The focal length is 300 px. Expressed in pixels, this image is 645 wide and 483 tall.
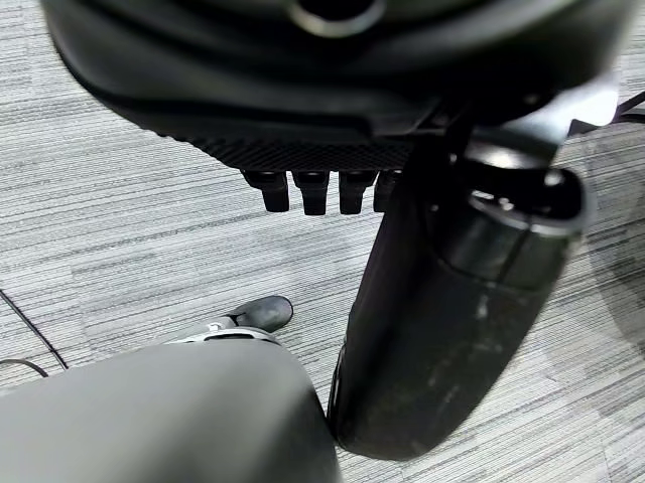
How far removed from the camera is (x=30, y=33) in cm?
57.6

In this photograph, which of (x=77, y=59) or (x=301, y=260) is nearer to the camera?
(x=77, y=59)

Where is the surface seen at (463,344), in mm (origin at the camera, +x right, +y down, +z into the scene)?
(23, 17, 57)

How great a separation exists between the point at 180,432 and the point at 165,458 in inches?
0.39

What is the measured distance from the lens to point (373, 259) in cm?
7.0

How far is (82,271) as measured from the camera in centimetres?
55.8

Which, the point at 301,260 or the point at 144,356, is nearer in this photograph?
the point at 144,356

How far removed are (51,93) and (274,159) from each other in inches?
30.63

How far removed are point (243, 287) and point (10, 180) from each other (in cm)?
46.0

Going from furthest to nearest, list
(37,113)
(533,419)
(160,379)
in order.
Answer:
(533,419), (37,113), (160,379)

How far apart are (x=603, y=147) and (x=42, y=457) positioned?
1.15 metres

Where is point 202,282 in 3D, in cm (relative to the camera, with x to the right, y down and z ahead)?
(-26.0, 5.2, 58.7)

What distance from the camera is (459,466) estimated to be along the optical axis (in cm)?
66.8

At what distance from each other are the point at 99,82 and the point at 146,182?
0.64 metres

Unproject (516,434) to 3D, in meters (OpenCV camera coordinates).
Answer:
(0.411, 0.411, 0.703)

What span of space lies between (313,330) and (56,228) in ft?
1.67

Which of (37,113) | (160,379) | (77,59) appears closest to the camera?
(77,59)

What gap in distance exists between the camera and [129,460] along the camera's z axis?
0.08 meters

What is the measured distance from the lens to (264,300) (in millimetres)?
588

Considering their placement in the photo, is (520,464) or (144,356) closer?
(144,356)

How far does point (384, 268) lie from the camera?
63 millimetres

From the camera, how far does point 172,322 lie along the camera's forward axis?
574mm

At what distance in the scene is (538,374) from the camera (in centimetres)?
72.8
